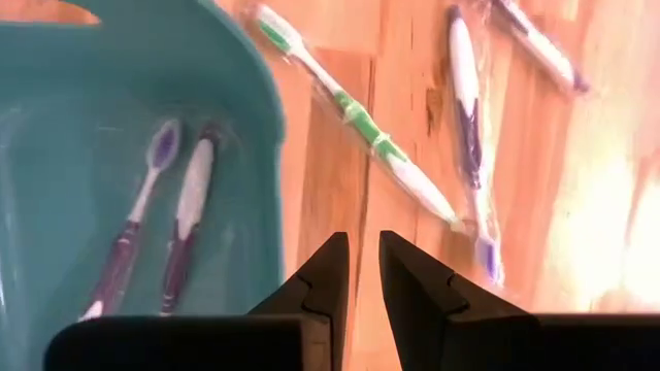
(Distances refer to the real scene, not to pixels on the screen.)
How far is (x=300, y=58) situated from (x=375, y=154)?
7.6 cm

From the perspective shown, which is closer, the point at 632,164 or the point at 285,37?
the point at 285,37

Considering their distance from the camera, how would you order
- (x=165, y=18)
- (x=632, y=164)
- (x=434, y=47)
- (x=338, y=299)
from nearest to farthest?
(x=338, y=299), (x=165, y=18), (x=434, y=47), (x=632, y=164)

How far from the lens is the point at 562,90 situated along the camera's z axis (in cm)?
23.2

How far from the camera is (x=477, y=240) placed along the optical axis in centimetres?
23.6

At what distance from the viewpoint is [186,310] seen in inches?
8.38

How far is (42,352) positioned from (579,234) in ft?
1.21

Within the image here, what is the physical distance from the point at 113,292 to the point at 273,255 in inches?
3.93

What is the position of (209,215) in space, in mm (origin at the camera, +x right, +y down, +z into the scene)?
(-79, 19, 209)

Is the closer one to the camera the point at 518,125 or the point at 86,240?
the point at 86,240

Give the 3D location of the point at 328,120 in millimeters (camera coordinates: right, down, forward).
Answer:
(-5, -42, 212)

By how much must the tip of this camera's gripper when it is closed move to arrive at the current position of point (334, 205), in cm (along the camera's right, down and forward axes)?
(-1.1, -0.6, 11.0)

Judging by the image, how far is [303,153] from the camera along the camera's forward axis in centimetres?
21.3

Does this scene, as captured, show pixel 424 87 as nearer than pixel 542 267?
Yes

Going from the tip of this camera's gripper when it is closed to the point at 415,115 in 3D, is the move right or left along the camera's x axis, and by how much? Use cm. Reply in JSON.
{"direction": "right", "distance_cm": 4.1}

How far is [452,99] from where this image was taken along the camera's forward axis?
0.22 m

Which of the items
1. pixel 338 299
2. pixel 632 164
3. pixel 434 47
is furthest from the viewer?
pixel 632 164

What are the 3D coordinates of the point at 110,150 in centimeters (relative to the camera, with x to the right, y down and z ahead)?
(-13.3, -2.1, 19.6)

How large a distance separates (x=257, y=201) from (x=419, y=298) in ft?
0.52

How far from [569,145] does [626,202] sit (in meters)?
0.07

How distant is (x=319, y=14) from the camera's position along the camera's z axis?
8.03 inches

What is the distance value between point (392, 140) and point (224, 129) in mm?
106

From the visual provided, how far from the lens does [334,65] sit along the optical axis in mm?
209

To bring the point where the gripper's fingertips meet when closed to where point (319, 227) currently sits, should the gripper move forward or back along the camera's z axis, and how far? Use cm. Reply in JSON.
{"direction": "forward", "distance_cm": 11.0}

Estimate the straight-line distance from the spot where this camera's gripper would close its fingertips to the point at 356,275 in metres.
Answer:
0.13

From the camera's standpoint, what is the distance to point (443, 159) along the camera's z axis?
226 millimetres

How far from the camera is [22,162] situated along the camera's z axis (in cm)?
18.9
